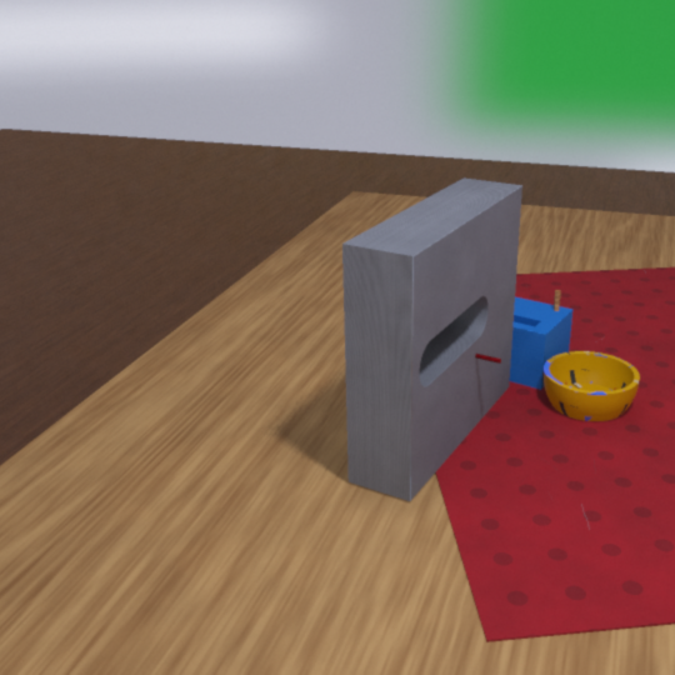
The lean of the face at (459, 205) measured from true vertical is 90 degrees.
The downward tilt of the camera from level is 25 degrees.
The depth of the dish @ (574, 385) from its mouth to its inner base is 3 centimeters.
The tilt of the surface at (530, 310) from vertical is 90 degrees.
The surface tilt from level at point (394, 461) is 90 degrees.
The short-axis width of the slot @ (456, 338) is 4 centimeters.
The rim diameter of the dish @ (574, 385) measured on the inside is 8 centimeters.
